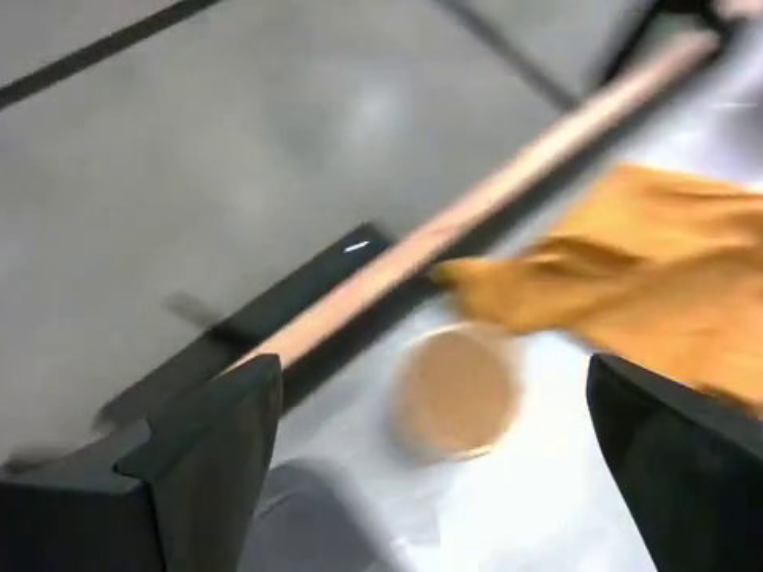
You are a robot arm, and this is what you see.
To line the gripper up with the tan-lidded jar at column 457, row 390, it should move 1.7 centimeters right and 6.0 centimeters down.
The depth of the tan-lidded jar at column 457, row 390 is 22.1 centimeters.
